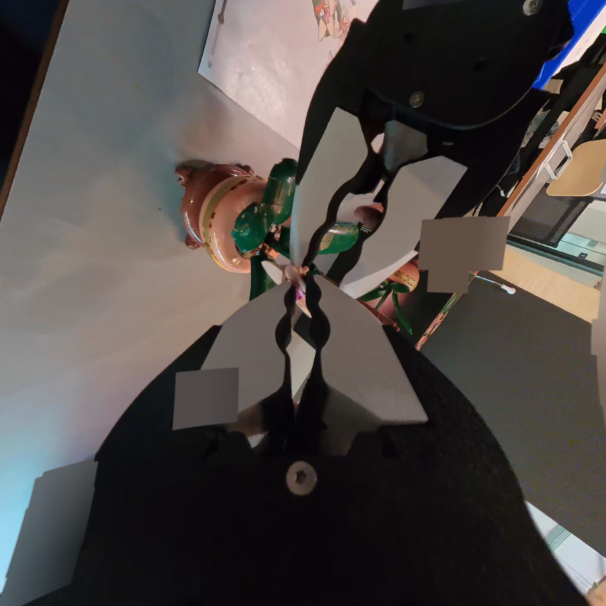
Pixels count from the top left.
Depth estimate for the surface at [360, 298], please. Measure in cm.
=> approximately 41.5 centimetres
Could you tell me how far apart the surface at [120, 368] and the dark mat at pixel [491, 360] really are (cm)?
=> approximately 54.1 centimetres
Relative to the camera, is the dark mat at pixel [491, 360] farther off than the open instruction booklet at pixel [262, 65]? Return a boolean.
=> true
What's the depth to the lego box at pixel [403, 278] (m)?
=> approximately 0.388 metres
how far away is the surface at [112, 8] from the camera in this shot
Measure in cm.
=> approximately 14.7 centimetres
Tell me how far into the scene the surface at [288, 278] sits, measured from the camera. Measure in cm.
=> approximately 14.0 centimetres
